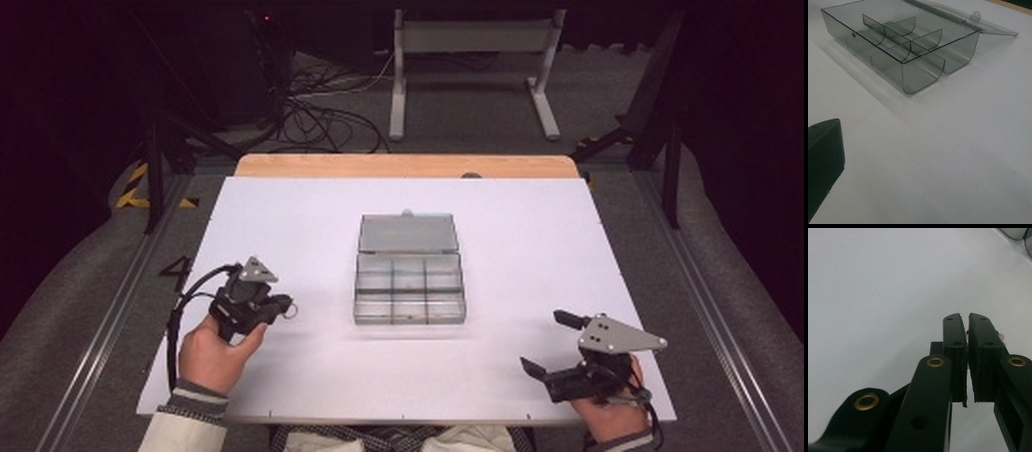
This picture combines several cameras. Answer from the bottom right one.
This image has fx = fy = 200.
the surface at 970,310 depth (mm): 168
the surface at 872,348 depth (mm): 174
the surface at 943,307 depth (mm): 173
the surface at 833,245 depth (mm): 211
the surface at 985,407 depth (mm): 144
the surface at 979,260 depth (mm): 180
